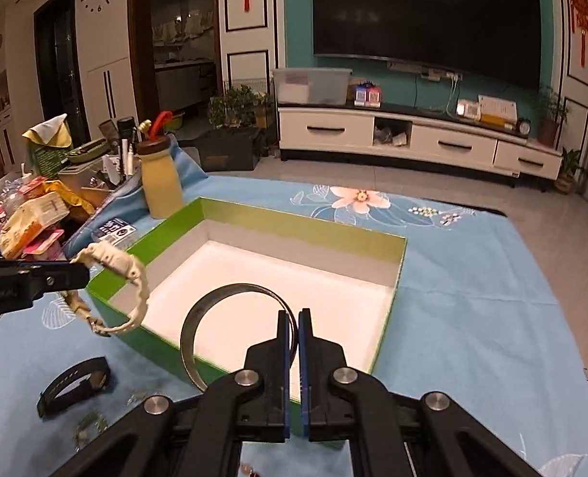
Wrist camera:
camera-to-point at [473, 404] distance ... 201 millimetres
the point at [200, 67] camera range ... 3257 millimetres
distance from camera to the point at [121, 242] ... 388 millimetres
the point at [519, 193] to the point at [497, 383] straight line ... 2017 millimetres
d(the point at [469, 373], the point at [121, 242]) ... 474 millimetres
